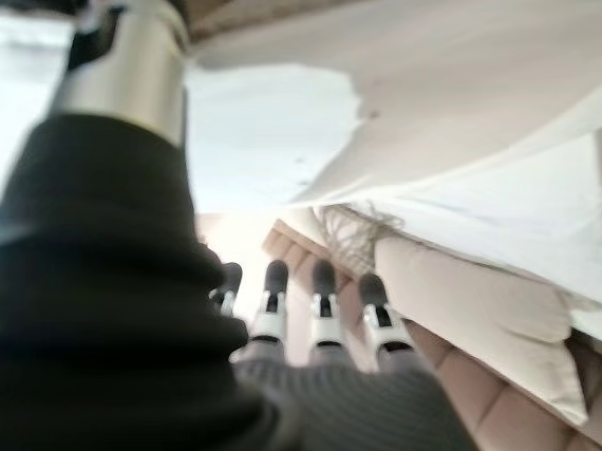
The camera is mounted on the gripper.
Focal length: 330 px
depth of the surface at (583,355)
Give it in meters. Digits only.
0.972
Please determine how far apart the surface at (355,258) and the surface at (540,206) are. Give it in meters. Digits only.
0.814
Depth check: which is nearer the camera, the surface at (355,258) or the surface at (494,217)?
surface at (494,217)
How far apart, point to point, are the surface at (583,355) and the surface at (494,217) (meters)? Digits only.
0.573
